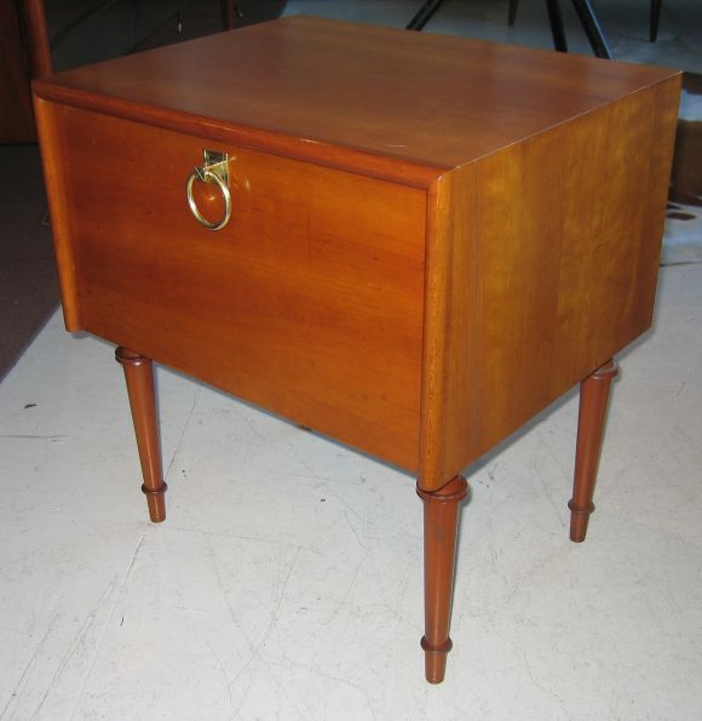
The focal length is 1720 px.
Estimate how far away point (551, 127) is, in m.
1.711
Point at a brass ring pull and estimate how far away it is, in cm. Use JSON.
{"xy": [218, 179], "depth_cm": 178.2}
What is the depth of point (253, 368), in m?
1.880
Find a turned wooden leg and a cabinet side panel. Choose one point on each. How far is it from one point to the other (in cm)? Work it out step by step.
Turned wooden leg: pixel (438, 571), depth ≈ 188.0 cm
Cabinet side panel: pixel (541, 270), depth ≈ 178.1 cm
Gap in the image plane ≈ 33.8 cm
Depth gap = 188.0 − 178.1 = 9.9 cm
Distance = √(gap in the image plane² + depth gap²) = √(33.8² + 9.9²) = 35.2 cm
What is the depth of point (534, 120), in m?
1.737
